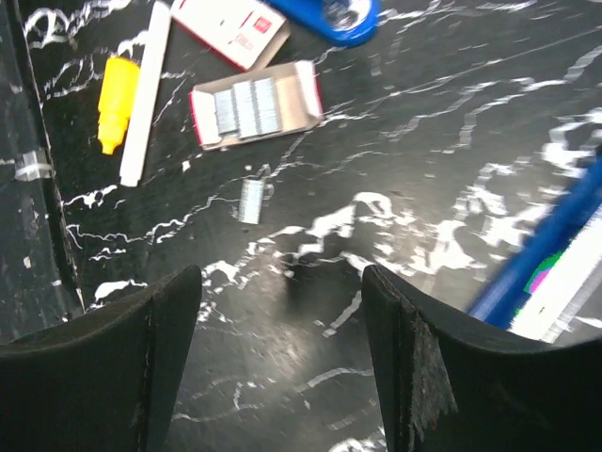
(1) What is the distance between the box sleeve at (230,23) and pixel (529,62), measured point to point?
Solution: 17.9 cm.
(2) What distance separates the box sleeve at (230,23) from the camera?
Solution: 22.7 cm.
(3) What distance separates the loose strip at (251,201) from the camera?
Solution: 23.4 cm.
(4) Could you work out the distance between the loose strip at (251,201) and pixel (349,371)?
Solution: 11.9 cm.
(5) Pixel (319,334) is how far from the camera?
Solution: 22.5 cm.
